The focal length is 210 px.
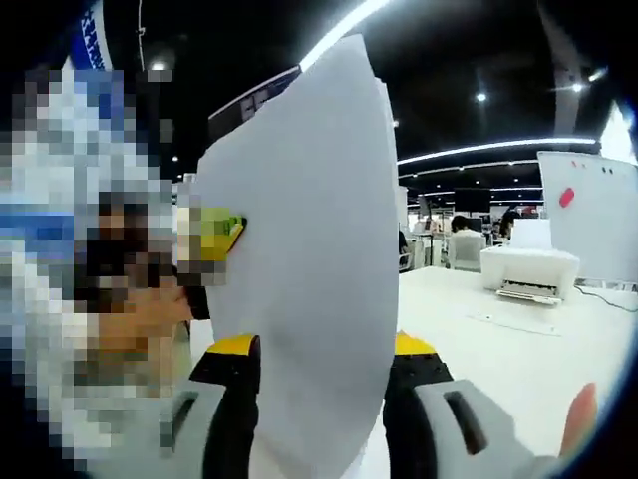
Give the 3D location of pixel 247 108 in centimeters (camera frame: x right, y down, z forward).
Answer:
(-31.7, -58.8, 74.2)

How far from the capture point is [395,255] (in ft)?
0.266

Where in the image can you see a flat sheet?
(509, 321)

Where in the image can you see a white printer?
(528, 271)

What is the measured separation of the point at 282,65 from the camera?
5.799 ft

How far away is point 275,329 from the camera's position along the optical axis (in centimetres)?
12.1

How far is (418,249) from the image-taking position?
3.351 metres

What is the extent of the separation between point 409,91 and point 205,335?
10.710 feet

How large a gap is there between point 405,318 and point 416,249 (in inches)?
126.65

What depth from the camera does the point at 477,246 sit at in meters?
1.955

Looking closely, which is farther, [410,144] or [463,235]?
[410,144]

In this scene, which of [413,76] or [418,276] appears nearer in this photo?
[418,276]

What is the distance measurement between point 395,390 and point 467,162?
230.89 inches

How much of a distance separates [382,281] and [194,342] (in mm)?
402

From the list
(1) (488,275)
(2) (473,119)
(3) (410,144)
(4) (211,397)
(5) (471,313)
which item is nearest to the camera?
(4) (211,397)

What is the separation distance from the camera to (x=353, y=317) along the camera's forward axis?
0.090 metres

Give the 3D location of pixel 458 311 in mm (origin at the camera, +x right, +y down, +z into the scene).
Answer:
(366, 184, 449)

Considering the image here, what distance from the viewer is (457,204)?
2.600 metres

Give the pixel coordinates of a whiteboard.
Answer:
(588, 215)

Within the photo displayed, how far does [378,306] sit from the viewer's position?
8.4 cm
